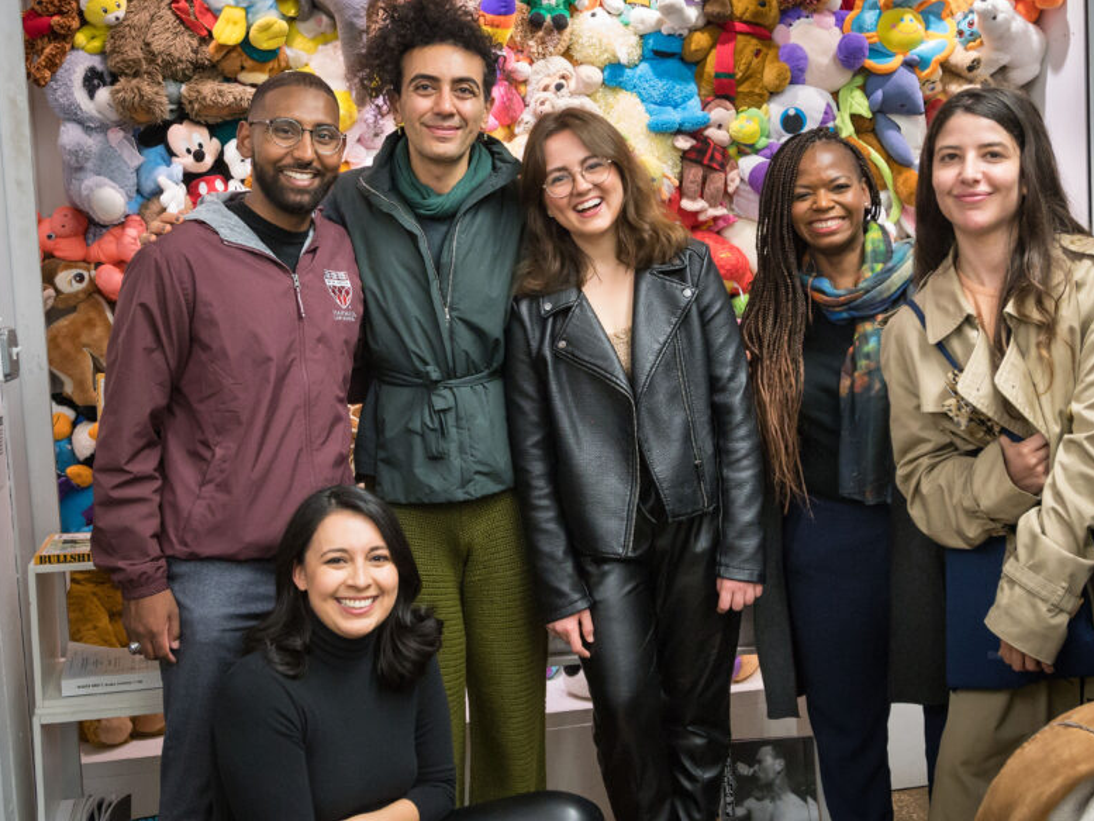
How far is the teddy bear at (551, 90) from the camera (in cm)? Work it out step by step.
Edges: (523, 109), (599, 109)
Real size ≈ 19.3 cm
Size in pixels = 599 - 523 = 76 px
Focal length ≈ 1250 px
Distance from the camera = focal length · real size / size in pixels = 1250 · 19.3 / 76 = 317.4 cm
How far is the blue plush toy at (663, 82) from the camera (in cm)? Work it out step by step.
Edges: (650, 32), (689, 133)
Real size ≈ 28.0 cm
Size in pixels = √((689 - 650)² + (133 - 32)²) = 108 px
Distance from the camera = focal length · real size / size in pixels = 1250 · 28.0 / 108 = 324.1 cm
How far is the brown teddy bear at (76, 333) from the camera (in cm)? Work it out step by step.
Edges: (74, 261), (86, 408)
Real size ≈ 34.9 cm
Size in pixels = √((86 - 74)² + (408 - 261)²) = 147 px
Distance from the camera = focal length · real size / size in pixels = 1250 · 34.9 / 147 = 296.8 cm
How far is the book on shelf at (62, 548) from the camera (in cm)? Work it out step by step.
Edges: (33, 558), (91, 555)
Real size ≈ 11.3 cm
Size in pixels = √((91 - 33)² + (558 - 555)²) = 58 px
Distance from the camera = focal length · real size / size in pixels = 1250 · 11.3 / 58 = 243.5 cm
